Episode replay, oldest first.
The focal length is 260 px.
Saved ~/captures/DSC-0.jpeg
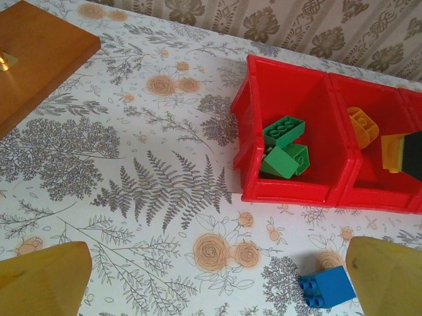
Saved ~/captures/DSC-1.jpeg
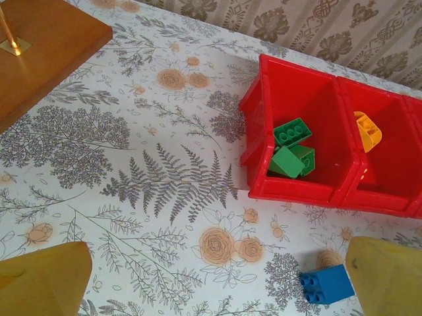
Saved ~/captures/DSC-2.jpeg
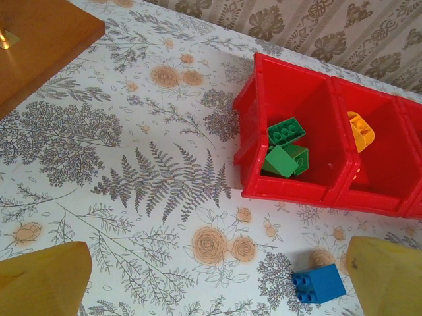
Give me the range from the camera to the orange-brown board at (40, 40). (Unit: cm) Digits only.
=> 31.0
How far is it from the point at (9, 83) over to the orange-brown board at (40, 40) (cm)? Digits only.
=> 7.4
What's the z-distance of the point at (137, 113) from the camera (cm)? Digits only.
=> 32.8
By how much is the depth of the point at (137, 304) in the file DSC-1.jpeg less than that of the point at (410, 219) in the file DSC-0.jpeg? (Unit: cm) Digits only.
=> 13.3
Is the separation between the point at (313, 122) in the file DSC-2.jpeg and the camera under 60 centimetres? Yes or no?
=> yes
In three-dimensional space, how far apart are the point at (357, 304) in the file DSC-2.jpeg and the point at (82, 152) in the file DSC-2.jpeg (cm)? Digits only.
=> 36.9
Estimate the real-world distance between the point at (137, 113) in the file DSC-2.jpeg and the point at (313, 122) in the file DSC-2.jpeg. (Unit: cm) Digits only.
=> 24.5
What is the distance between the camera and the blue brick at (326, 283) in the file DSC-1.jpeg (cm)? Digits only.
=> 26.8
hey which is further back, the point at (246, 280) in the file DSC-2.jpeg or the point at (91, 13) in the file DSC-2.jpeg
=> point at (91, 13) in the file DSC-2.jpeg
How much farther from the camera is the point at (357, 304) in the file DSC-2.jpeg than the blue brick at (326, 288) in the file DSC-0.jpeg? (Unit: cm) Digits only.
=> 4.8
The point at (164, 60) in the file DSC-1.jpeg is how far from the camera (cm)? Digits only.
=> 38.7
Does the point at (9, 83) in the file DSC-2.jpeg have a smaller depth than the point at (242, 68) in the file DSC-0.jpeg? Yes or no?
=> yes
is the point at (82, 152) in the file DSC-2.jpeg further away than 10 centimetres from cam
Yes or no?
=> yes
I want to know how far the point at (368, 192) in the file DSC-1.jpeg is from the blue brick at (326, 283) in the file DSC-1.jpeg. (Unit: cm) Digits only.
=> 13.0
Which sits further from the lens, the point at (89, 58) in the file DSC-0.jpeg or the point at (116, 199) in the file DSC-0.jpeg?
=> point at (89, 58) in the file DSC-0.jpeg
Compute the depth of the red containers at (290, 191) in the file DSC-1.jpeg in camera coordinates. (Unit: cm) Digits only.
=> 30.1
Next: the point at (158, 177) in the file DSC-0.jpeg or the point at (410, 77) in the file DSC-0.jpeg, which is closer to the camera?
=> point at (158, 177) in the file DSC-0.jpeg
